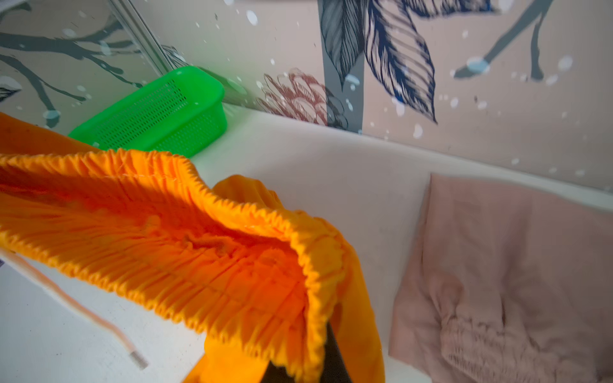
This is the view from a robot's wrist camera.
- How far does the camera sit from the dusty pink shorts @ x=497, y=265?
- About 26.3 cm
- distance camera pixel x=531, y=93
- About 30.2 cm
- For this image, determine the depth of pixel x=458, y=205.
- About 31.4 cm
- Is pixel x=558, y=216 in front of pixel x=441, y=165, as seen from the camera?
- Yes
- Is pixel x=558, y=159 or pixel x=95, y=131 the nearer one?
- Pixel x=558, y=159
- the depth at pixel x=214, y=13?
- About 46.9 cm
